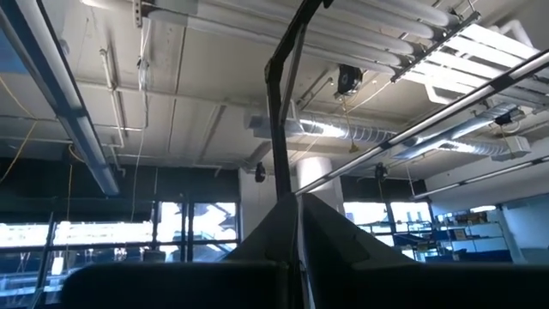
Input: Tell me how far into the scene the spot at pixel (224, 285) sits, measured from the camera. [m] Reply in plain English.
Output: Roughly 0.03 metres from the viewpoint.
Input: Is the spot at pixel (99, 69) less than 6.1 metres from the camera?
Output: yes
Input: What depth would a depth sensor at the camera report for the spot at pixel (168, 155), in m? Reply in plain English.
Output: Approximately 4.62 metres.
